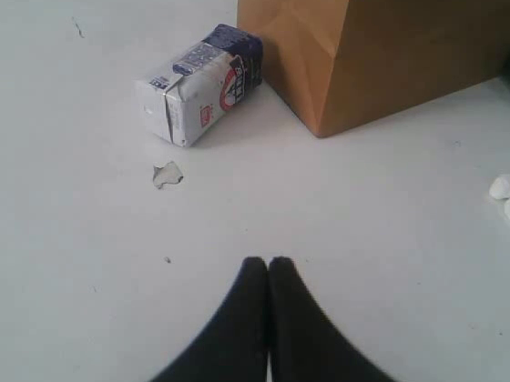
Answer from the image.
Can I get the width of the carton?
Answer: ~5.2 cm
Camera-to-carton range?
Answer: ~30.7 cm
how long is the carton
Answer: ~10.8 cm
